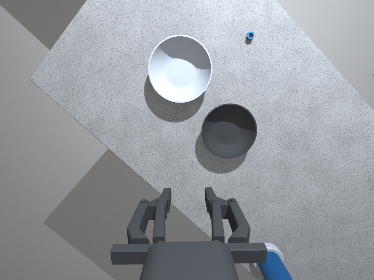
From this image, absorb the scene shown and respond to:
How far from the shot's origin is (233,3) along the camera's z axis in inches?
15.75

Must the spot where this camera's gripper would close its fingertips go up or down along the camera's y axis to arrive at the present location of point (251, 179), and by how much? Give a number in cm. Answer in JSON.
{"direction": "down", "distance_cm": 5.4}

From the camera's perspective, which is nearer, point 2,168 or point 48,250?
point 2,168

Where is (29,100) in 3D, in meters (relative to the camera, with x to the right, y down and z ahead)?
(-1.253, -0.317, 1.347)

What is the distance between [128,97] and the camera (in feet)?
1.46

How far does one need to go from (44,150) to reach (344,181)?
188.4 centimetres

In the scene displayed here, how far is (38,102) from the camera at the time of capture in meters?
1.35

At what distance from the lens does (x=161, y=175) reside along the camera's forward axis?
479 millimetres

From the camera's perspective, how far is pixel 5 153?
142.9 cm

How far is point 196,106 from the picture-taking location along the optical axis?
44.3cm

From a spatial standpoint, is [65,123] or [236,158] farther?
[65,123]

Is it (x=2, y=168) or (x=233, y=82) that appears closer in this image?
(x=233, y=82)

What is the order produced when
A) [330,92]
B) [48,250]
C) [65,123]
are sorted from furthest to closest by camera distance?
[48,250] > [65,123] > [330,92]

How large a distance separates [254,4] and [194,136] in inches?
13.58

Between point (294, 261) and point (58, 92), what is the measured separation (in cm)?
83.5

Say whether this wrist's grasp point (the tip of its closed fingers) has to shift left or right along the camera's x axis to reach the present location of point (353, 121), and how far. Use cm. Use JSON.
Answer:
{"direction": "right", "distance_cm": 43.1}

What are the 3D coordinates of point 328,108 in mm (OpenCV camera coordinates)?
(364, -81, 434)

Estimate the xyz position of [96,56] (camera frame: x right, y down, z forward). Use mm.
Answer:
(-230, -213, 429)

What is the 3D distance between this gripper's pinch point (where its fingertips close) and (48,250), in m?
2.15

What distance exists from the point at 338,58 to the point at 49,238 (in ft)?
9.27

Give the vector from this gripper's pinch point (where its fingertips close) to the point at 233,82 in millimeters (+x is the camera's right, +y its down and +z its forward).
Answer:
(117, -203, 252)

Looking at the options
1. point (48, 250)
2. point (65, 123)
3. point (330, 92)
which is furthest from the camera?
point (48, 250)

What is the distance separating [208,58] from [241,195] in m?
0.38

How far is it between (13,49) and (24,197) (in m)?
1.23

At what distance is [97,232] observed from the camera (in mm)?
1534

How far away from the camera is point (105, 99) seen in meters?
0.45

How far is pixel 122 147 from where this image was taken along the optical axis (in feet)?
1.54
